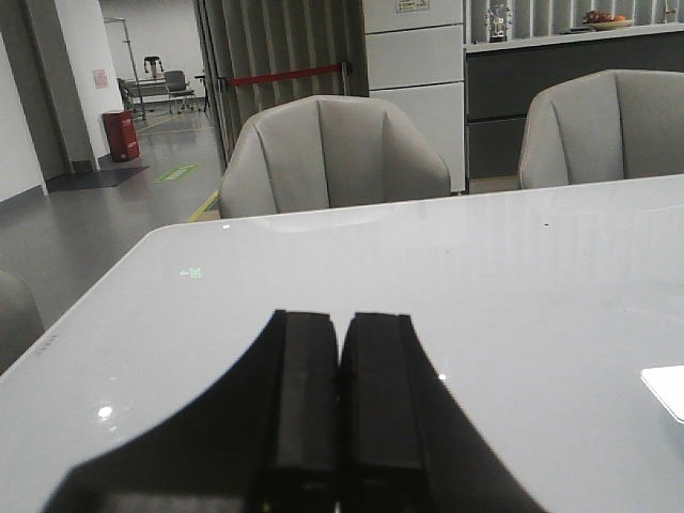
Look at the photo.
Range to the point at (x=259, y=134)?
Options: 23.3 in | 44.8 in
44.8 in
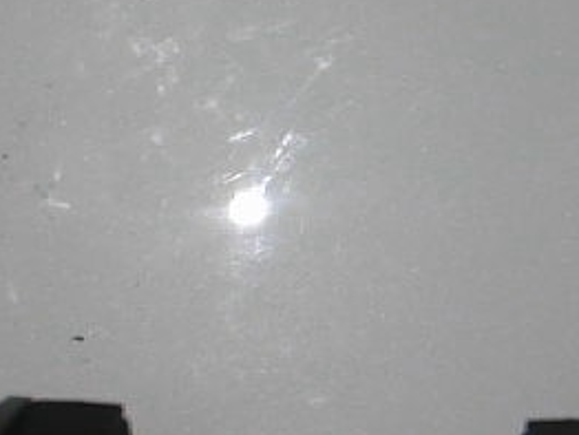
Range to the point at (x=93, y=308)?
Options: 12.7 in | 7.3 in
12.7 in
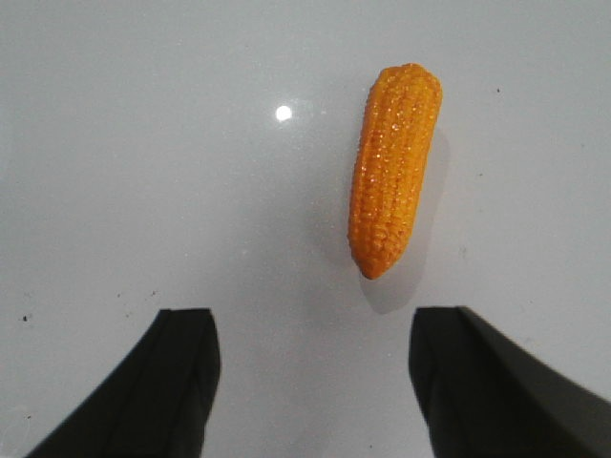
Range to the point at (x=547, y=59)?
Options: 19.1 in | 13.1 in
13.1 in
